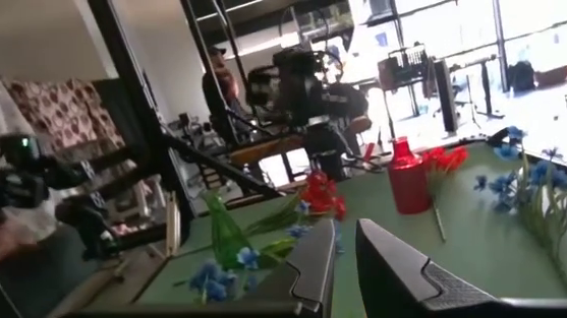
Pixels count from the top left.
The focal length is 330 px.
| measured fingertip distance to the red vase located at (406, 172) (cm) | 44.9 |
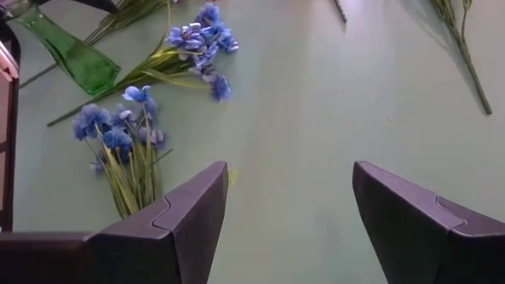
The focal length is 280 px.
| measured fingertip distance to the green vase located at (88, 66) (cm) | 36.8 |
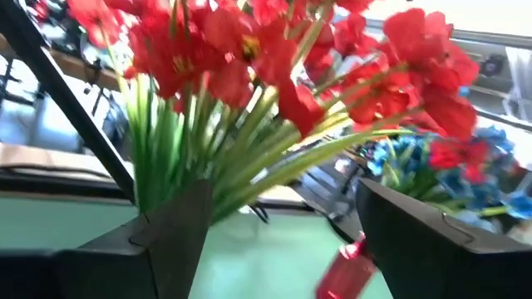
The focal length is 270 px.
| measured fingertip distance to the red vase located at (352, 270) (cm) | 35.0 |
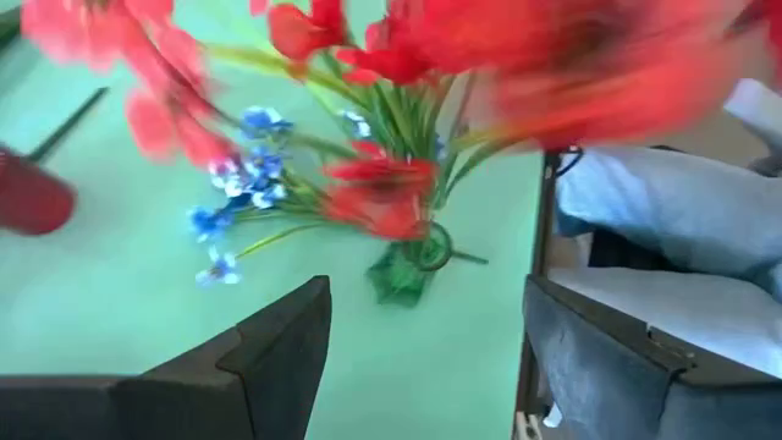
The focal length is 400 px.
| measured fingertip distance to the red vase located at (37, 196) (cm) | 37.5 |
